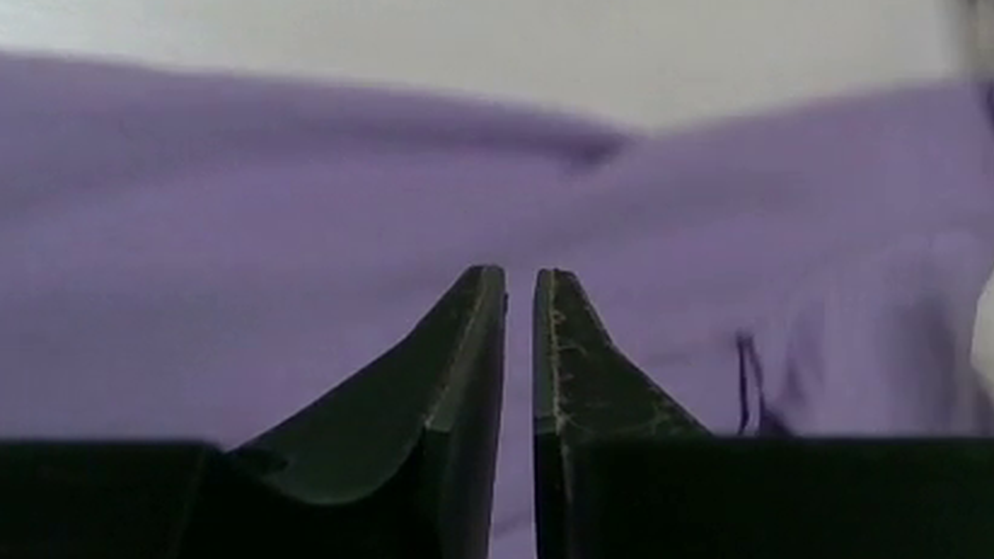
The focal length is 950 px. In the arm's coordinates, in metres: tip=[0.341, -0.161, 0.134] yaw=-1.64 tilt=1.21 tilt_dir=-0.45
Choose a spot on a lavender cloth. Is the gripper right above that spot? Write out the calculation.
Lavender cloth: at (51, 248)
Going straight down, the gripper lands at: (187, 307)
Error right in the picture ≈ -0.032 m
Error up in the picture ≈ 0.013 m
Picture right, in the arm's axes = (cos(yaw), sin(yaw)) = (cos(-1.64), sin(-1.64)) = (-0.069, -0.998)
Picture up, in the arm's axes = (-sin(yaw), cos(yaw)) = (0.998, -0.069)
Move = error right × picture right + error up × picture up = -0.032 × (-0.069, -0.998) + 0.013 × (0.998, -0.069) = (0.015, 0.031) m
New position = tip + move = (0.341, -0.161) + (0.015, 0.031) = (0.356, -0.130) m
Distance to move = √(0.015² + 0.031²) = 0.034 m
Lined up (within 0.02 m)? 0.034 ≥ 0.02, so no
